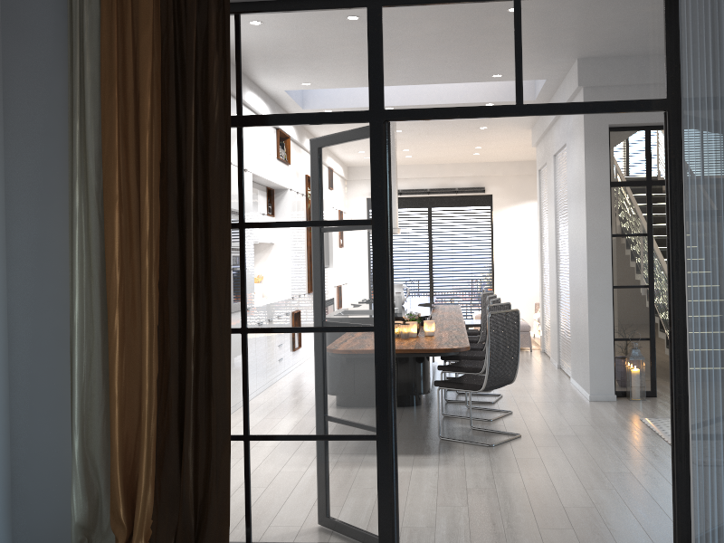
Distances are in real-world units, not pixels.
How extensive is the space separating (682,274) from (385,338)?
4.65 ft

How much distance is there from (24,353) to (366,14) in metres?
2.29

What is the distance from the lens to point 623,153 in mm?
7961

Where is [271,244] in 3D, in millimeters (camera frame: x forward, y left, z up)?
(3914, 438, 131)

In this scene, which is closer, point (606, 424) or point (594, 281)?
point (606, 424)

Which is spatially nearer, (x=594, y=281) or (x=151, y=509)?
(x=151, y=509)

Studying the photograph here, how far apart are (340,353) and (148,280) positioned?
963 millimetres

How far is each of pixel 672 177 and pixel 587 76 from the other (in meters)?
0.62

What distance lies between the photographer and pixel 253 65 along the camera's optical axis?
391cm

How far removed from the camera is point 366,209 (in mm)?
3861

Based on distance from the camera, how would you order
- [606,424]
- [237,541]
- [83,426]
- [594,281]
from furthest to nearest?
1. [594,281]
2. [606,424]
3. [237,541]
4. [83,426]

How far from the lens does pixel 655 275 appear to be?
9.71m

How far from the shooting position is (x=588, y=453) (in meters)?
5.77

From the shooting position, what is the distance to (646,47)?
3707 millimetres

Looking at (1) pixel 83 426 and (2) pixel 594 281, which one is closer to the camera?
(1) pixel 83 426

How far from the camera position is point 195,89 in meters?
3.62

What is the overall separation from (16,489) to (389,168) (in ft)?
7.65

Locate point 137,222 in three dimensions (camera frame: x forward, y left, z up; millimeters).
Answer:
(3669, 1024, 225)

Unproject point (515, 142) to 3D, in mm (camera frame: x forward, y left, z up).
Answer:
(13419, -2581, 2170)

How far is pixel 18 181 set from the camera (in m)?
3.82

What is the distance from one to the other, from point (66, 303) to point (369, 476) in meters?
1.66

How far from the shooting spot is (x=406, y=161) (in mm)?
15757

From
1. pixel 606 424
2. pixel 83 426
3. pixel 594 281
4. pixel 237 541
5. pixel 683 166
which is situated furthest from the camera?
pixel 594 281
